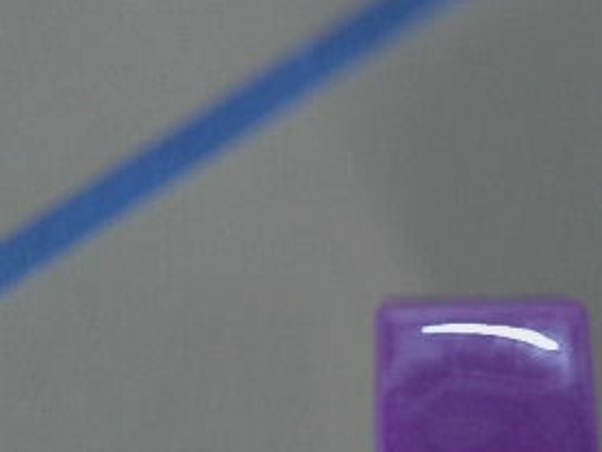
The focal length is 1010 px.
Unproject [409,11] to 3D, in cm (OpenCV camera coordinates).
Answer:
(2.5, -4.9, 23.0)

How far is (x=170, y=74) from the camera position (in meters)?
0.234

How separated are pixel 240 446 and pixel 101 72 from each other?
89 millimetres

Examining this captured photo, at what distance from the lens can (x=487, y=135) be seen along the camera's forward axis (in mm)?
225

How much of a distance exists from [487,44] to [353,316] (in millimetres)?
68

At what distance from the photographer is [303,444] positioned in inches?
8.72

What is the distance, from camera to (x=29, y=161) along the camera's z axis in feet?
0.772

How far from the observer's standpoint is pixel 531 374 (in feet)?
0.417

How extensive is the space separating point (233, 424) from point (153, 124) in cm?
6.9

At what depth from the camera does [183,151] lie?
0.760 ft

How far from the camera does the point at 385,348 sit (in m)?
0.130

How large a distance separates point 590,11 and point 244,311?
0.103 metres

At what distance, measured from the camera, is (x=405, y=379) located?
0.422ft

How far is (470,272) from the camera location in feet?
0.728

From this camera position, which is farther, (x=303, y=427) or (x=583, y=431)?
(x=303, y=427)

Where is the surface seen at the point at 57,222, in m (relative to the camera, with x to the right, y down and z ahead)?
(-0.054, -0.001, 0.233)

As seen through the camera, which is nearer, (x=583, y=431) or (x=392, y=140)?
(x=583, y=431)

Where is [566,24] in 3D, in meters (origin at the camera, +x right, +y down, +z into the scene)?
(0.060, -0.046, 0.226)

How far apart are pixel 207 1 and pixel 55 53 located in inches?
1.42

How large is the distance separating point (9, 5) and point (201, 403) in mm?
100
